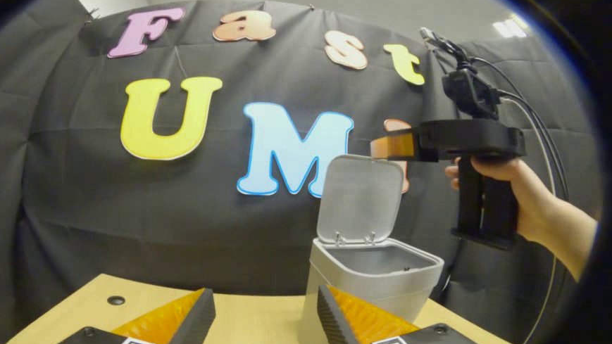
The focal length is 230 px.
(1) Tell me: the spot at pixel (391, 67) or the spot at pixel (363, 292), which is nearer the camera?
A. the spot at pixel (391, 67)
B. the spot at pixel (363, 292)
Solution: B
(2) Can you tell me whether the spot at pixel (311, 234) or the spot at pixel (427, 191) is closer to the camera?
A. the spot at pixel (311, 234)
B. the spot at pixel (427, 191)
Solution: A
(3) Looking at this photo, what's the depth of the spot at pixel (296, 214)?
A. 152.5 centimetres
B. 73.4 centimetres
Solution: B
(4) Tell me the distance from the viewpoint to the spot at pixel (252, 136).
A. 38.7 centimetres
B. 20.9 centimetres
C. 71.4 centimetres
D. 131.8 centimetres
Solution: C
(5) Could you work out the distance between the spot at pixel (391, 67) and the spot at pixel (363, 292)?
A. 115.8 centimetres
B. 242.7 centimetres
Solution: A
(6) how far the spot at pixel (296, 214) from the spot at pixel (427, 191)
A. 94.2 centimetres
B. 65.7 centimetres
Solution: B
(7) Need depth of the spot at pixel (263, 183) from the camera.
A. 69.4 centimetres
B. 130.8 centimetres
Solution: A
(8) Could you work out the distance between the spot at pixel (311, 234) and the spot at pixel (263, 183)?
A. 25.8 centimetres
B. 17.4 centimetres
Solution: A
